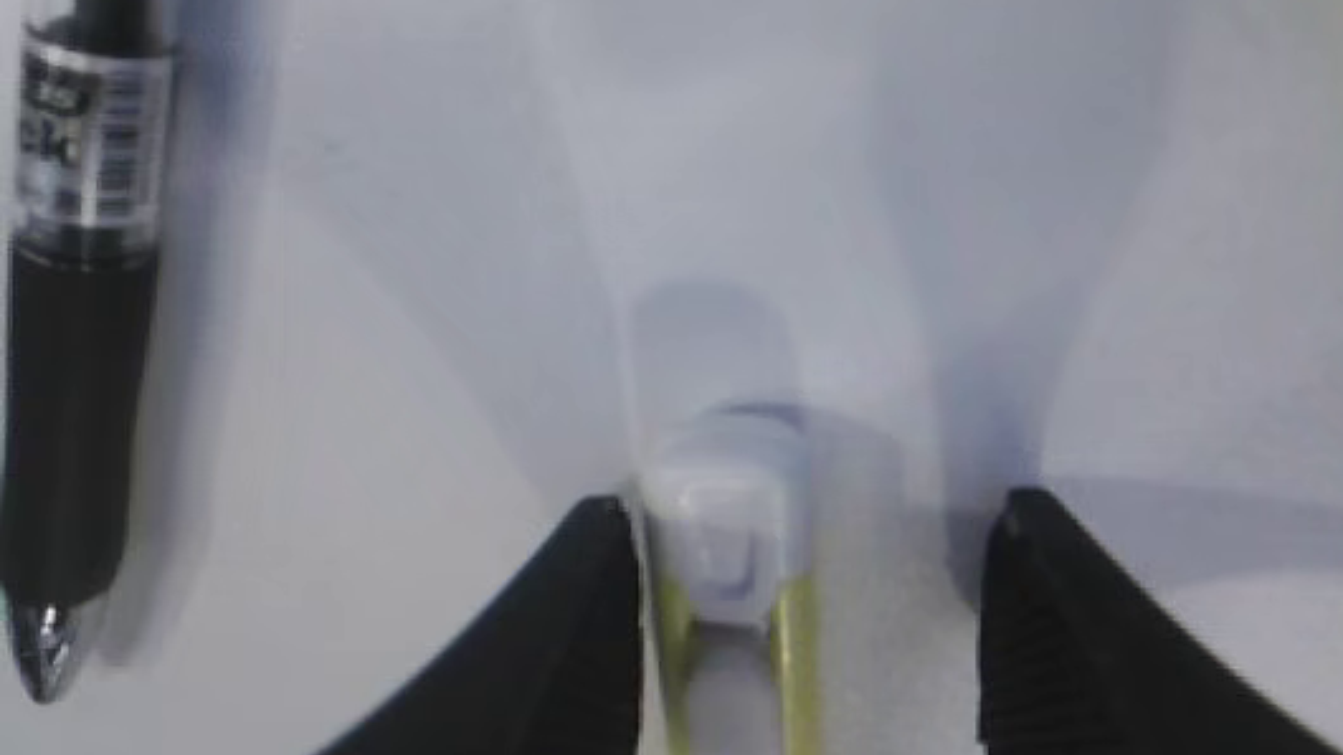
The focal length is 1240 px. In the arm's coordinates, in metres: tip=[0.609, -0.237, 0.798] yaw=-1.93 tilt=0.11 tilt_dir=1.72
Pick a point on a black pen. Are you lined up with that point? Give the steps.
Black pen: at (89, 188)
Going straight down, the gripper lands at: (803, 529)
Offset right in the picture ≈ -0.060 m
Offset up in the picture ≈ 0.035 m
Picture right, in the arm's axes = (cos(yaw), sin(yaw)) = (cos(-1.93), sin(-1.93)) = (-0.352, -0.936)
Picture up, in the arm's axes = (-sin(yaw), cos(yaw)) = (0.936, -0.352)
Move = offset right × picture right + offset up × picture up = -0.060 × (-0.352, -0.936) + 0.035 × (0.936, -0.352) = (0.054, 0.044) m
Goal = tip + move = (0.609, -0.237) + (0.054, 0.044) = (0.663, -0.193) m
Distance to move = √(0.054² + 0.044²) = 0.070 m
Lined up (within 0.02 m)? 0.070 ≥ 0.02, so no
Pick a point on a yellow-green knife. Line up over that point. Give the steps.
Yellow-green knife: at (733, 723)
Going straight down, the gripper lands at: (803, 529)
Offset right in the picture ≈ -0.005 m
Offset up in the picture ≈ -0.014 m
Picture right, in the arm's axes = (cos(yaw), sin(yaw)) = (cos(-1.93), sin(-1.93)) = (-0.352, -0.936)
Picture up, in the arm's axes = (-sin(yaw), cos(yaw)) = (0.936, -0.352)
Move = offset right × picture right + offset up × picture up = -0.005 × (-0.352, -0.936) + (-0.014) × (0.936, -0.352) = (-0.011, 0.010) m
Goal = tip + move = (0.609, -0.237) + (-0.011, 0.010) = (0.598, -0.227) m
Distance to move = √((-0.011)² + 0.010²) = 0.015 m
Already lined up (within 0.02 m)? 0.015 < 0.02, so yes
